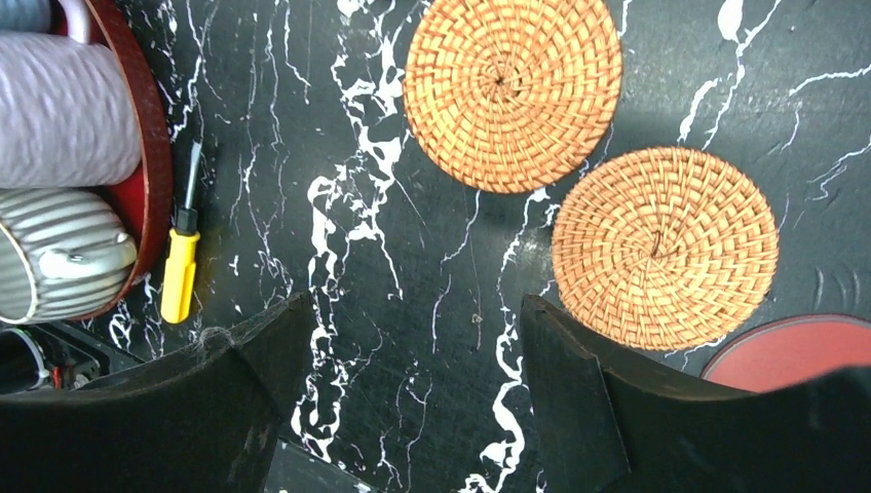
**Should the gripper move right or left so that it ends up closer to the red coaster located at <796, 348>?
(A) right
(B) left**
A

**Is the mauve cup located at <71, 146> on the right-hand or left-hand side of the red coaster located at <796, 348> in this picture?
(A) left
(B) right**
A

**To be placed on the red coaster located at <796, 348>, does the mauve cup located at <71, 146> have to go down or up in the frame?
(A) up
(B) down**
B

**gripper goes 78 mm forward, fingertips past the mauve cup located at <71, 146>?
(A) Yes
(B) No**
B

